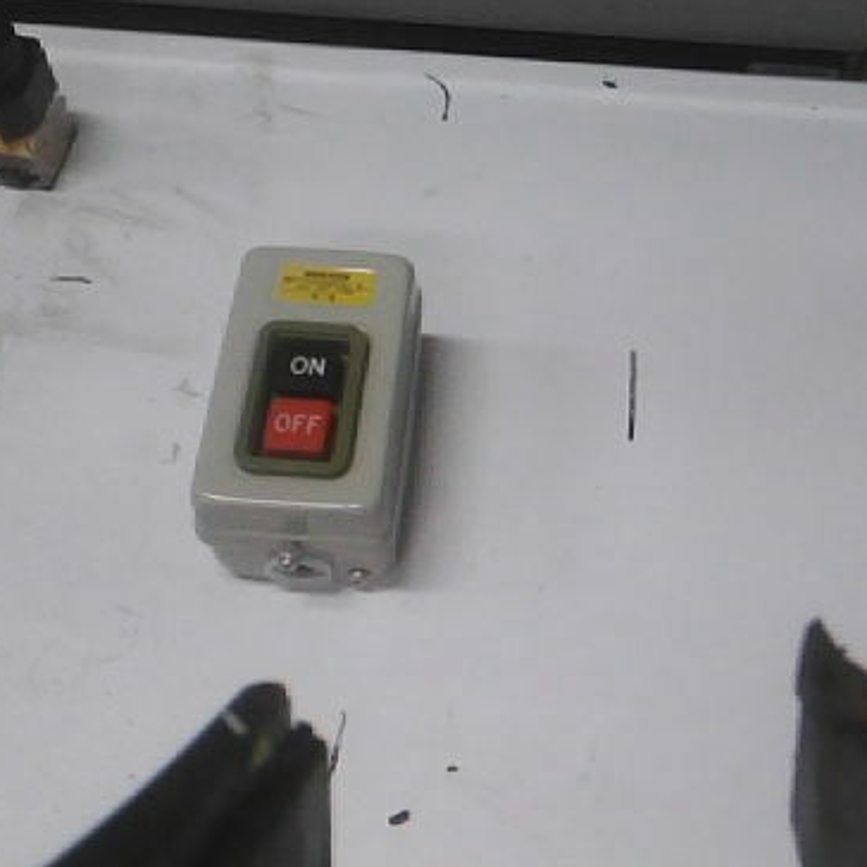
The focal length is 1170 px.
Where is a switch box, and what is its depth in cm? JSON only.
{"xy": [303, 460], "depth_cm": 33.2}
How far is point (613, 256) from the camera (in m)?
0.44
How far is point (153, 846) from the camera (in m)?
0.08
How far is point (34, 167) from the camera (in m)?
0.44
